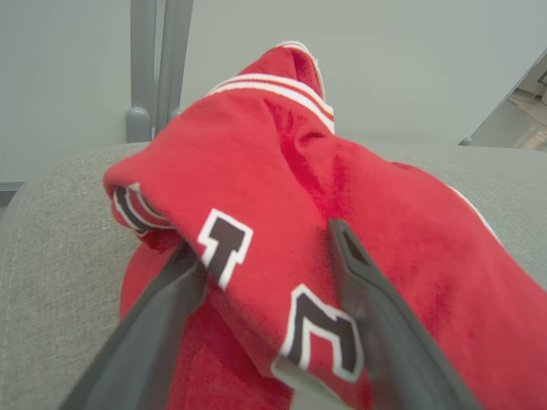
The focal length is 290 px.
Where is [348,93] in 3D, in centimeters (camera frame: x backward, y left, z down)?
(-62.3, -16.2, -24.0)

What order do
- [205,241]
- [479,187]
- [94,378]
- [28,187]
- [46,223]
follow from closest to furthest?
[94,378]
[205,241]
[46,223]
[28,187]
[479,187]

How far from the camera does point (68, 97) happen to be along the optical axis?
1.341ft

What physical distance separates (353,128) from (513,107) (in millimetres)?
3671

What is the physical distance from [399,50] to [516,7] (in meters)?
0.306

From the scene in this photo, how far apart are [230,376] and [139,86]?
463mm

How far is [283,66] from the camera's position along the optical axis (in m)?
0.133

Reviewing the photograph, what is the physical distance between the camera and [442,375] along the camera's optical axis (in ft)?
0.189

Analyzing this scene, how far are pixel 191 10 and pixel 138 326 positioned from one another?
45.9 cm

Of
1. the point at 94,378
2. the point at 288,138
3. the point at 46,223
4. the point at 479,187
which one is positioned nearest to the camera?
the point at 94,378

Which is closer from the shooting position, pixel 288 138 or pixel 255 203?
pixel 255 203

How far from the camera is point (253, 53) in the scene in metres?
0.477

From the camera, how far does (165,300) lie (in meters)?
0.071

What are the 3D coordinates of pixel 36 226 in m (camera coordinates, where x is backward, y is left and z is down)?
(-0.175, 0.153, 0.014)

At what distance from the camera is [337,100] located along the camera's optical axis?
0.623m

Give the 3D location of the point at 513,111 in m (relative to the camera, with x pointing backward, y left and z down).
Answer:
(-3.130, -2.599, -1.010)

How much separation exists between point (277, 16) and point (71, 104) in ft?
1.144

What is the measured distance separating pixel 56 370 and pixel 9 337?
3.7cm

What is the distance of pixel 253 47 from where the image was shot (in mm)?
469

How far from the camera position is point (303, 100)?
0.126 metres

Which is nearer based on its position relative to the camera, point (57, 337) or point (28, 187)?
point (57, 337)

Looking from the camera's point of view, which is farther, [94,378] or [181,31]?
[181,31]

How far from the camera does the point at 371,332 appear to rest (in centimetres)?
7.1
